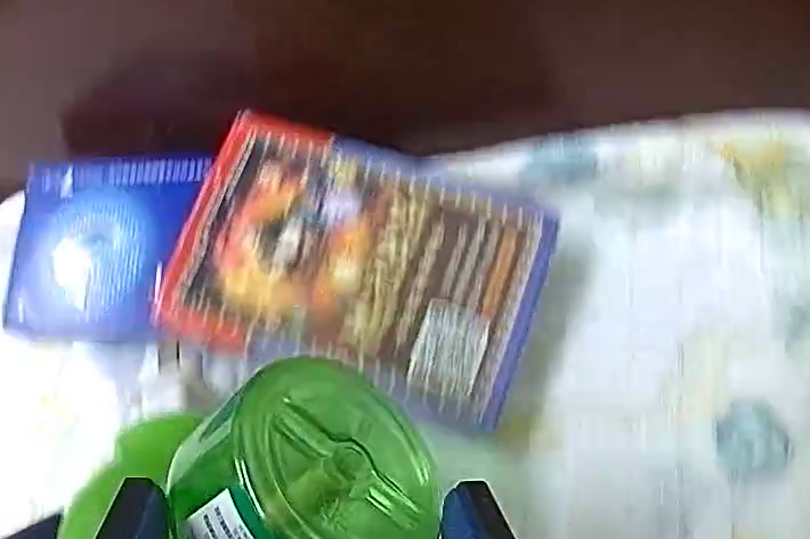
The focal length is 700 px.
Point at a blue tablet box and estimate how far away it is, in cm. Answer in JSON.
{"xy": [97, 230], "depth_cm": 19.7}
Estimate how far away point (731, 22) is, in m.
0.147
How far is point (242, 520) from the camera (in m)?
0.107
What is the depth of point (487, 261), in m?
0.166
